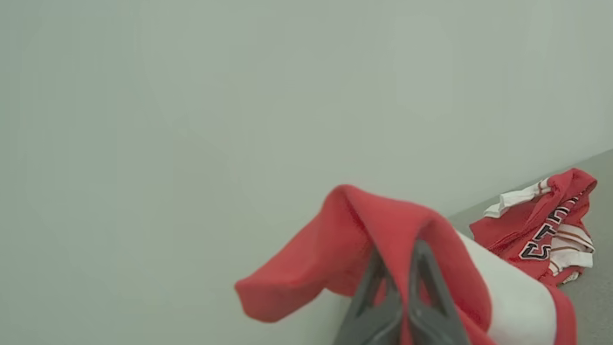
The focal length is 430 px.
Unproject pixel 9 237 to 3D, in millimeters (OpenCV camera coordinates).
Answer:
(-301, 69, 492)

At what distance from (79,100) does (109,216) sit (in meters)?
0.128

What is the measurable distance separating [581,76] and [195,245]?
3.568 ft

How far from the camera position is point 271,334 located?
67.4cm

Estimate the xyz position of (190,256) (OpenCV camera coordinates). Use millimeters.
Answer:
(-149, 112, 595)

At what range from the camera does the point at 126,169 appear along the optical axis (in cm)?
54.5

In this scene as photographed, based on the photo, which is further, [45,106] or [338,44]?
[338,44]

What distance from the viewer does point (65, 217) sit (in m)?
0.517

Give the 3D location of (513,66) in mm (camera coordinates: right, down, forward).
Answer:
(458, -240, 910)

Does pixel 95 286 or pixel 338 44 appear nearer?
pixel 95 286

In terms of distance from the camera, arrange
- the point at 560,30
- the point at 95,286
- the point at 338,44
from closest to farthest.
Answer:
the point at 95,286 → the point at 338,44 → the point at 560,30

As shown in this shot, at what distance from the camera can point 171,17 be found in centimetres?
54.9

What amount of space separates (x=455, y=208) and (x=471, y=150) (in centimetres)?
12.8

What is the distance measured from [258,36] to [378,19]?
0.679 feet

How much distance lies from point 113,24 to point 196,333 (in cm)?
39.1

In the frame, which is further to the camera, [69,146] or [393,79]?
[393,79]

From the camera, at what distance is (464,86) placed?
835mm

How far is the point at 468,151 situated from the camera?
87.6cm

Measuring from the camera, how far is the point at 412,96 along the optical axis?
768 millimetres

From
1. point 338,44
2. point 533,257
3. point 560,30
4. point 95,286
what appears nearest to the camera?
point 533,257

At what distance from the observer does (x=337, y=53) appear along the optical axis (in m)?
0.673

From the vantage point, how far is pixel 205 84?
0.579 metres

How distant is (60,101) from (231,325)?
0.352 metres
